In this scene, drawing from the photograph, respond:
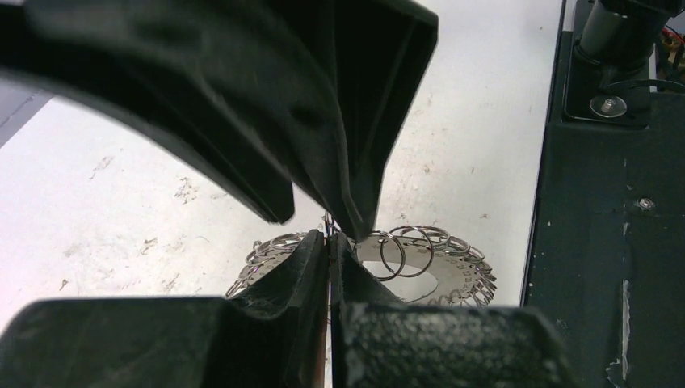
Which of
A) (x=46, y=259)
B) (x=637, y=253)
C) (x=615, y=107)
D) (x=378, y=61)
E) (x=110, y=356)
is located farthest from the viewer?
(x=46, y=259)

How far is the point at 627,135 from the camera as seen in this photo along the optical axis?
0.320 meters

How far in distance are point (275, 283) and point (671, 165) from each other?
0.368 meters

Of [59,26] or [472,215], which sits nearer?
[59,26]

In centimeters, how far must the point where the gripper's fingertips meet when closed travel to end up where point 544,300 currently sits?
20.7

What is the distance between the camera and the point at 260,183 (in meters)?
0.128

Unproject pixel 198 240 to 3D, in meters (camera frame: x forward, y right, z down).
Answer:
(0.355, -0.145, 0.043)

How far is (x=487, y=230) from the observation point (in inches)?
11.87

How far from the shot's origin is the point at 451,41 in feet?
1.435

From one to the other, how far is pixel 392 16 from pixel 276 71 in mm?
36

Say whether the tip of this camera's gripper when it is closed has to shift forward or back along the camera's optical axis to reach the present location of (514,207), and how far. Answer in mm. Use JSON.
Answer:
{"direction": "forward", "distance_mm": 158}

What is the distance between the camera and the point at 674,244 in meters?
0.264

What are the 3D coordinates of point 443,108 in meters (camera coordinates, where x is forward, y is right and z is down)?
(0.383, 0.113, -0.098)

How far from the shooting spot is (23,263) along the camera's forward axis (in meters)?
0.385

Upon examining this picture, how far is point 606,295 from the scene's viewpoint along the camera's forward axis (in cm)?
25.6

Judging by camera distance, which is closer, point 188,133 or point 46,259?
point 188,133

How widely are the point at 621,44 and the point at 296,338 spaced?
0.420m

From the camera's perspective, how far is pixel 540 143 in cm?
33.7

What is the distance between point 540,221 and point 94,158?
0.526 m

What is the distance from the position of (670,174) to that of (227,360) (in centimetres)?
38.8

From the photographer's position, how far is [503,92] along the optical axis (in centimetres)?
37.8

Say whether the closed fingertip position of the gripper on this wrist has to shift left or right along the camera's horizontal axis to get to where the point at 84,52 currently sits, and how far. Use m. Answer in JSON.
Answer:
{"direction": "left", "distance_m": 0.053}

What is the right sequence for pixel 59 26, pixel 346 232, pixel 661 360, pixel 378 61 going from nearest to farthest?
pixel 59 26 → pixel 378 61 → pixel 346 232 → pixel 661 360

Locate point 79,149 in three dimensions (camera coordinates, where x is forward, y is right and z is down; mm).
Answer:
(472, -357, -66)

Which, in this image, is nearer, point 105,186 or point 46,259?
point 46,259

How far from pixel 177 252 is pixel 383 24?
33.2 centimetres

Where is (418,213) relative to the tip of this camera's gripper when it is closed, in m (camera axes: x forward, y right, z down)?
(0.173, 0.077, -0.003)
